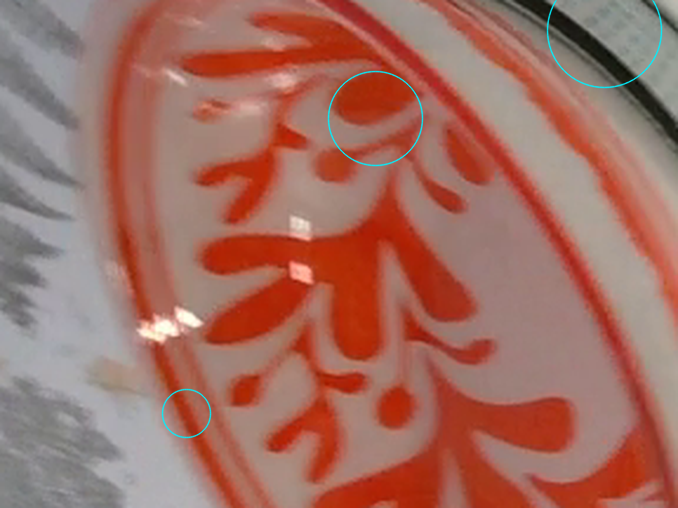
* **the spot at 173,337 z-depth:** 7 inches
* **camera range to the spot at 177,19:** 5 inches
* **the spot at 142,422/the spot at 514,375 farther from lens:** the spot at 142,422
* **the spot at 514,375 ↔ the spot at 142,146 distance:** 3 inches
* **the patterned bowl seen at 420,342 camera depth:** 7 inches
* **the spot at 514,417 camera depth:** 7 inches
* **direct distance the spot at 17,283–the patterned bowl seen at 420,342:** 7 inches
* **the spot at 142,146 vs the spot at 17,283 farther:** the spot at 17,283
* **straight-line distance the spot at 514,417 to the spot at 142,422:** 7 inches
